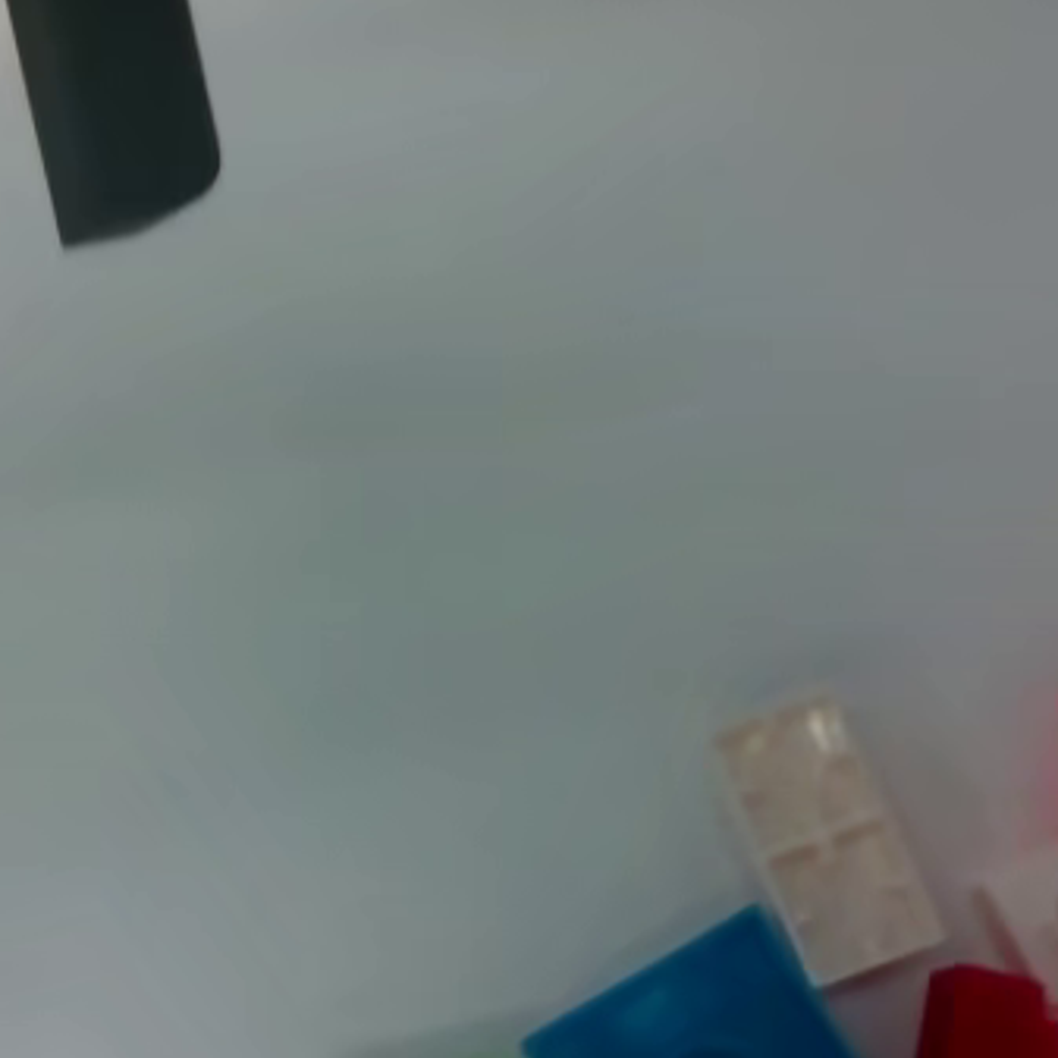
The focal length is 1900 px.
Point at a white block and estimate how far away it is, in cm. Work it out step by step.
Position in the image: (855, 908)
Edge pixels: (767, 715), (880, 963)
Size in pixels = √((880 − 767)² + (963 − 715)²) = 273 px
Physical size ≈ 3.2 cm
Distance from the camera = focal length × physical size ÷ size in pixels = 1900 × 3.2 ÷ 273 = 22.3 cm
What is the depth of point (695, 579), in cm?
24.0
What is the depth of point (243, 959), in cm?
23.5
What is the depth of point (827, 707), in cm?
23.0
